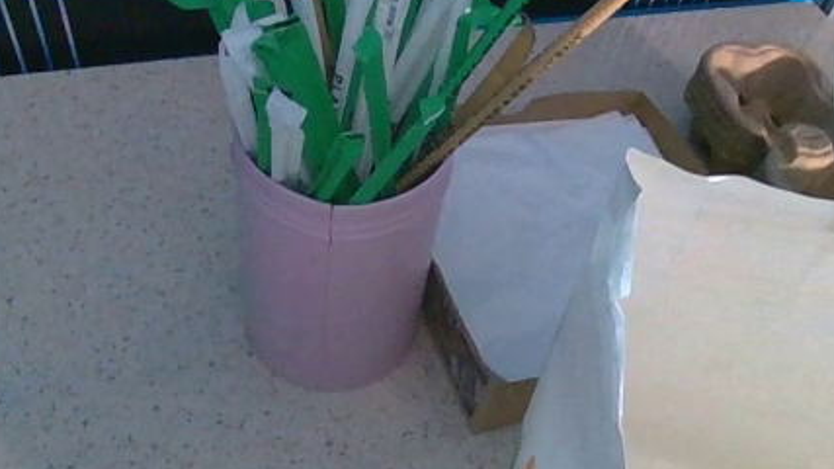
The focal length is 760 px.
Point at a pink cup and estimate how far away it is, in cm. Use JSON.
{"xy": [331, 274], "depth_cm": 35.3}
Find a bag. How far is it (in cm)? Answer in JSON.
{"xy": [792, 387], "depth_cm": 27.6}
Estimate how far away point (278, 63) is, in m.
0.268
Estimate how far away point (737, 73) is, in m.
0.595
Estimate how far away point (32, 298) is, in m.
0.444
